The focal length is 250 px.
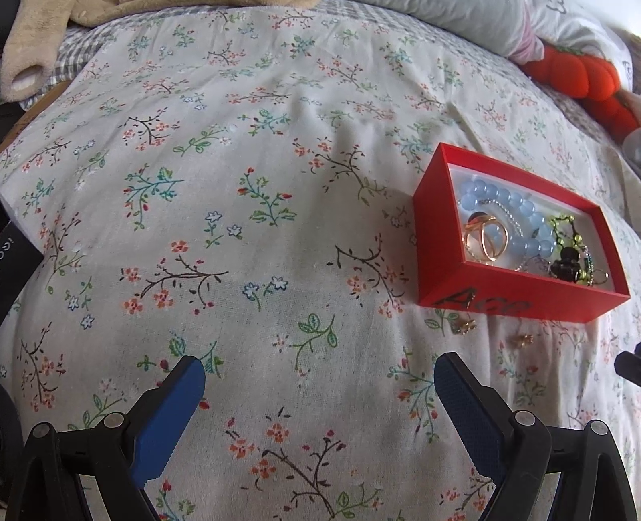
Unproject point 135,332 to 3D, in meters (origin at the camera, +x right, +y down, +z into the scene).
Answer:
(-0.099, 0.033, 0.131)

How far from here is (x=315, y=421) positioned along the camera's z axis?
0.434 ft

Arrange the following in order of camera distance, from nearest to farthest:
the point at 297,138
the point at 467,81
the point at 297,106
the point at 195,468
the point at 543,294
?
1. the point at 195,468
2. the point at 543,294
3. the point at 297,138
4. the point at 297,106
5. the point at 467,81

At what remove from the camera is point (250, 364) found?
5.42 inches

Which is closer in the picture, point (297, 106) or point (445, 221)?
point (445, 221)

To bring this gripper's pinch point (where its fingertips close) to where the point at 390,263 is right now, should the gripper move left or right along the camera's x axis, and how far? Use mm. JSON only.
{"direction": "right", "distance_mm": 44}

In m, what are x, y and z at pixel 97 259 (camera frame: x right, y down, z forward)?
(-0.141, -0.006, 0.145)

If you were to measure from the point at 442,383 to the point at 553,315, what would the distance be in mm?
150

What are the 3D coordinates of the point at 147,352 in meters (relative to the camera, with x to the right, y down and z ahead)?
(-0.089, 0.043, 0.128)

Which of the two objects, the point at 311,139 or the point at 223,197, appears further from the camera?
the point at 311,139

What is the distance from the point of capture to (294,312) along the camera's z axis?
15.5 centimetres

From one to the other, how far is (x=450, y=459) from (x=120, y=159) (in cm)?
30.9

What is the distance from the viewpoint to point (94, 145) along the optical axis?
187mm

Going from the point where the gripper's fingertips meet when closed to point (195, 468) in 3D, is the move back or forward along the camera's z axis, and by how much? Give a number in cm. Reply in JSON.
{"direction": "back", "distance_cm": 2.4}

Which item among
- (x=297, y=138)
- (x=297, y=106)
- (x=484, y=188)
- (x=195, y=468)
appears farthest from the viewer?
(x=297, y=106)

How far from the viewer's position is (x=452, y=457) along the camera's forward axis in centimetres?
13.0

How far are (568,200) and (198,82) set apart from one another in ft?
1.25

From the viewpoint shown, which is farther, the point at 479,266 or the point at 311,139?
the point at 311,139

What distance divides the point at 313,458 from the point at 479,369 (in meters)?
0.12

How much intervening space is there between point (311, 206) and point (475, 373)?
0.15m

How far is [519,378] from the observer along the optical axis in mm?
161

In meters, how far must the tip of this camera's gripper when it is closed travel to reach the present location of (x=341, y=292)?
0.04

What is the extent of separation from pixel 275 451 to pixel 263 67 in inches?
15.41

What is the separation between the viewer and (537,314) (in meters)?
0.17

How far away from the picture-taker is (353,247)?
0.18 meters

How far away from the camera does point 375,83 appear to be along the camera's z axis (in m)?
0.32

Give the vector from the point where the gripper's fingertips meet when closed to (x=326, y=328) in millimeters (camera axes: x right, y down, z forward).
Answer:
(3, -4, 24)
